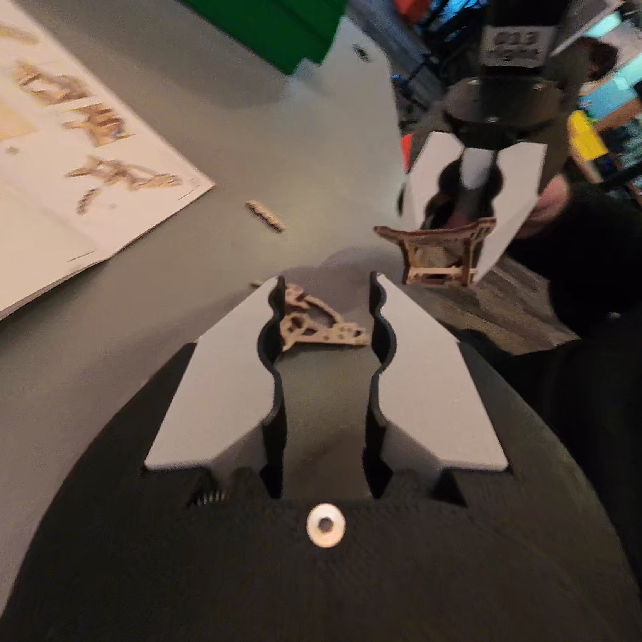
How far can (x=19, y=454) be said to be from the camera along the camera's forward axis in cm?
12.2

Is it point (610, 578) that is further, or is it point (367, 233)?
point (367, 233)

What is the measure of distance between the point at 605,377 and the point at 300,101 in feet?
1.226

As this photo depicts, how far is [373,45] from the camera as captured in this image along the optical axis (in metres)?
0.522

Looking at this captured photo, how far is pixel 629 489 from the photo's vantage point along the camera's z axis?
184 mm

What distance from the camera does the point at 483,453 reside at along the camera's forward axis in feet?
0.209

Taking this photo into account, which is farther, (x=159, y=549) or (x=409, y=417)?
(x=409, y=417)

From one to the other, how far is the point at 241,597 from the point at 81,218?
18.5 cm

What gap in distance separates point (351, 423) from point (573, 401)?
0.548 feet

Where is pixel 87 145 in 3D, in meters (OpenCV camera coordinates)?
(-0.132, -0.100, 0.176)

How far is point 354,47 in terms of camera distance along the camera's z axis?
1.530 ft

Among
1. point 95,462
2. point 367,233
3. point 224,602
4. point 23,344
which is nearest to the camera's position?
point 224,602

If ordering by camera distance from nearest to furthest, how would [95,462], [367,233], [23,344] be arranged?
[95,462] < [23,344] < [367,233]

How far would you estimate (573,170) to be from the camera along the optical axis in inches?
81.20

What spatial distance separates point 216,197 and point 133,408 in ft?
0.596

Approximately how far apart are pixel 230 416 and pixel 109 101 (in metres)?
0.231

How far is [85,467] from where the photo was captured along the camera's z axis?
63 millimetres

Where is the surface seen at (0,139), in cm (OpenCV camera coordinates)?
(-15.5, -8.8, 15.1)

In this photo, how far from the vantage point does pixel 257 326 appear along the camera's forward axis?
3.94 inches

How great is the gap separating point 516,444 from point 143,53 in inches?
12.70

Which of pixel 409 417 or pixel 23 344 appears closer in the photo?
pixel 409 417

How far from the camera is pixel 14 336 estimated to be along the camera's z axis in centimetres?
13.3

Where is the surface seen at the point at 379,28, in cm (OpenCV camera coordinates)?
(57.4, -282.9, 288.6)
